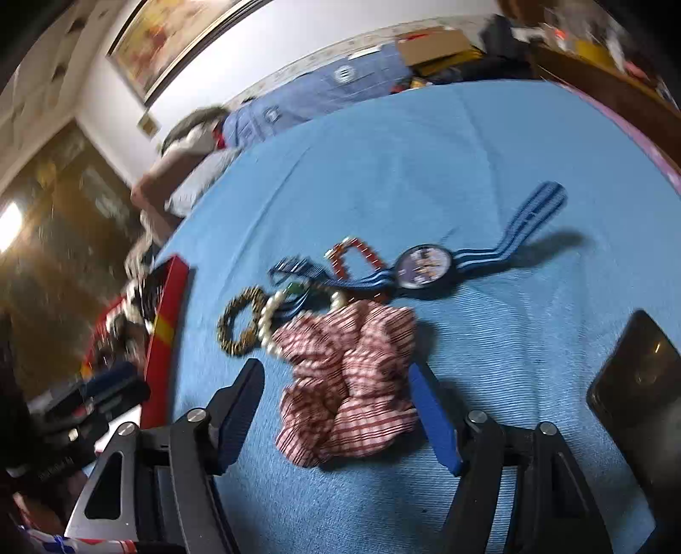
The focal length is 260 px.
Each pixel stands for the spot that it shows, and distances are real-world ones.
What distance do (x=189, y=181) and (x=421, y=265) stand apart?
1781mm

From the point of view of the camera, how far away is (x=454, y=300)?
0.15 metres

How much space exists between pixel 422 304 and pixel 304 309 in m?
0.09

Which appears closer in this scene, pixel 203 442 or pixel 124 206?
pixel 203 442

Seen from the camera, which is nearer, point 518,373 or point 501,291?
point 518,373

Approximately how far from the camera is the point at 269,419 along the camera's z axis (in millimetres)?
153

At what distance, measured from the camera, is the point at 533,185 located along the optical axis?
0.17 metres

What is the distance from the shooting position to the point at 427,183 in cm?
22.3

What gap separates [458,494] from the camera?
4.4 cm

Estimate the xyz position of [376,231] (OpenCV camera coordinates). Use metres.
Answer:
(0.034, -0.052, 0.213)

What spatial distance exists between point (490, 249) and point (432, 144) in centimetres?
18.4

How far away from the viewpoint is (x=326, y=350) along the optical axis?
13.5cm

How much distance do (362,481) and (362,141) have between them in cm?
39.4

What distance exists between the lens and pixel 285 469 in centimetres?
12.9

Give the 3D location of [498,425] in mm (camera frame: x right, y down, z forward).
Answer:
(52, 42, 63)

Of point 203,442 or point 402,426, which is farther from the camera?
point 402,426

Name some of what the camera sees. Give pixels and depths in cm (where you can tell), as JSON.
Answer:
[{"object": "striped-strap watch", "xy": [423, 266], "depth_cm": 16.3}, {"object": "pearl bracelet", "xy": [268, 323]}, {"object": "red-and-white checked scrunchie", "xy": [348, 379], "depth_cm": 12.8}]

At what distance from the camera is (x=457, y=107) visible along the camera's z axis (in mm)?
305
